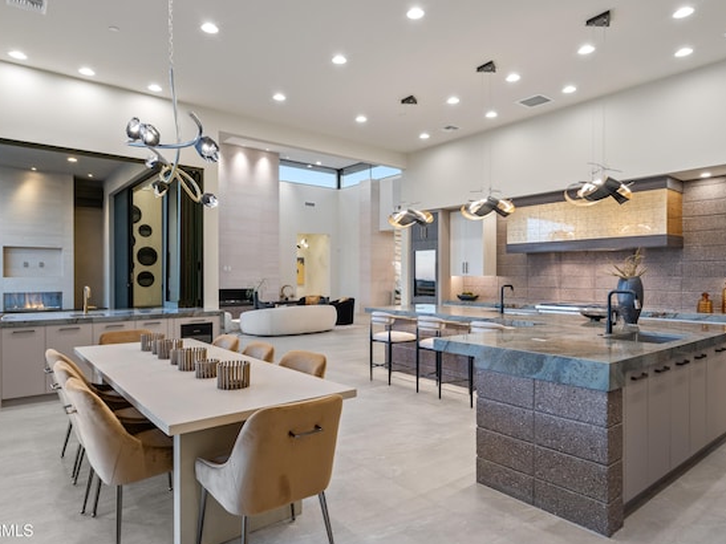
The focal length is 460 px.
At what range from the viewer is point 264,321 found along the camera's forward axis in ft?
30.7

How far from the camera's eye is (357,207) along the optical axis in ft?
46.8

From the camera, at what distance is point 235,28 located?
458cm

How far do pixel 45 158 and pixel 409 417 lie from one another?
736cm

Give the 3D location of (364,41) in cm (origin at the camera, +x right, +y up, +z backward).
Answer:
(1, 242, -486)

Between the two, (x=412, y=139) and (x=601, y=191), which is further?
(x=412, y=139)

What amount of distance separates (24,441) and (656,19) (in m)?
6.60

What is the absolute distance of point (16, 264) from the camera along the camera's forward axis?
8.53m

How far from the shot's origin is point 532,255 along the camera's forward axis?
7.75 metres

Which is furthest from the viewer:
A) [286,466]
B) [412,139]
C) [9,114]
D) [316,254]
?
[316,254]

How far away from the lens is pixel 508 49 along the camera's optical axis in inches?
197

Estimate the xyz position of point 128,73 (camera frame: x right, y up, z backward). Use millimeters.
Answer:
(-2797, 2363, -5512)

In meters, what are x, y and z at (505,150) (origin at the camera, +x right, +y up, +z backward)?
(2.33, 1.99, -7.59)

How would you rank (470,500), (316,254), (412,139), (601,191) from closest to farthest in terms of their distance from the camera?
(470,500) → (601,191) → (412,139) → (316,254)

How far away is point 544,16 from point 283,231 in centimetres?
1022

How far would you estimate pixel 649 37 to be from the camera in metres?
4.71

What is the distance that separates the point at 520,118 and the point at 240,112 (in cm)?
432

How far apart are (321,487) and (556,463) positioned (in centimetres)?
130

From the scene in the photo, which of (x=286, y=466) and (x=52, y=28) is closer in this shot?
(x=286, y=466)

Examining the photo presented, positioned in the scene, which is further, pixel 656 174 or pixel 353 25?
pixel 656 174

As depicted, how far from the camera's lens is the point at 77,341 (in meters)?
4.85

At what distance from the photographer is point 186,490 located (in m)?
2.07

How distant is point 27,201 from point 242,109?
4893 millimetres
